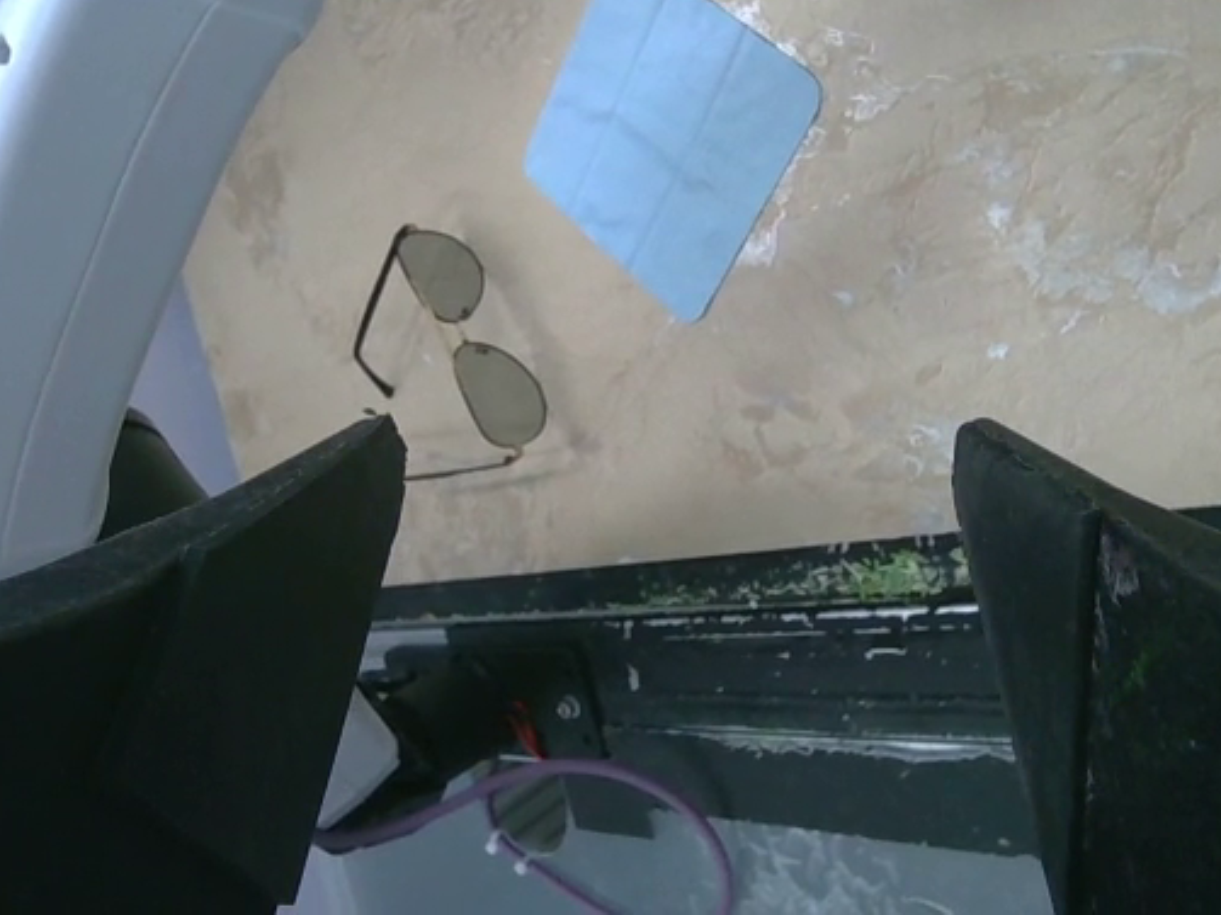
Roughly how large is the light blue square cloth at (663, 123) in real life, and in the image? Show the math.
True span ≈ 13.2 cm
Opposite edges: (598, 240), (727, 12)
Apparent span = √((727 − 598)² + (240 − 12)²) = 262 px
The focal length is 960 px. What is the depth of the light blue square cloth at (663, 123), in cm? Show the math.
Distance from the camera = focal length × true span / apparent span = 960 × 13.2 / 262 = 48.4 cm
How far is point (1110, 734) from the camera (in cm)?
9.5
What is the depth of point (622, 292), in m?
0.493
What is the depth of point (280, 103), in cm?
64.9
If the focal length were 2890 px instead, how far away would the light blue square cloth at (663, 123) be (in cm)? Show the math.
Distance from the camera = focal length × true span / apparent span = 2890 × 13.2 / 262 = 145.6 cm
